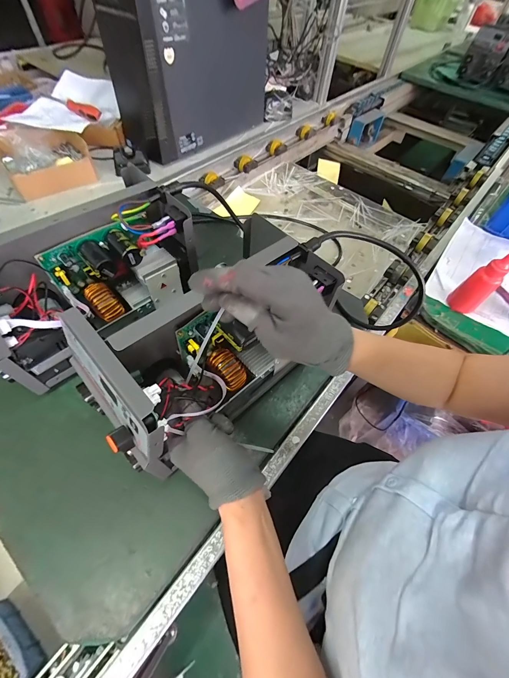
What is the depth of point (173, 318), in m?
0.28
